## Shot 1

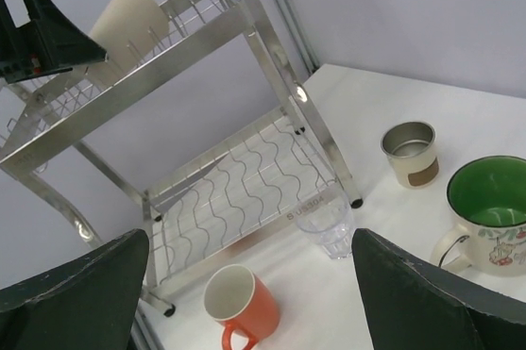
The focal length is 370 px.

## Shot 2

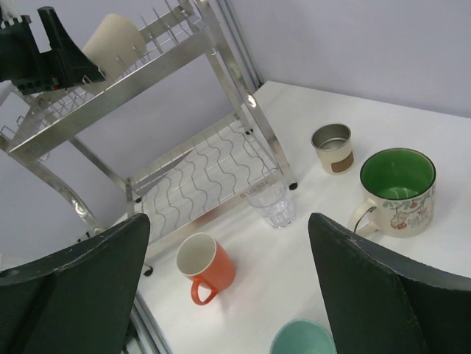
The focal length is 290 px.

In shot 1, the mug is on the right.
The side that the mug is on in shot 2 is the right.
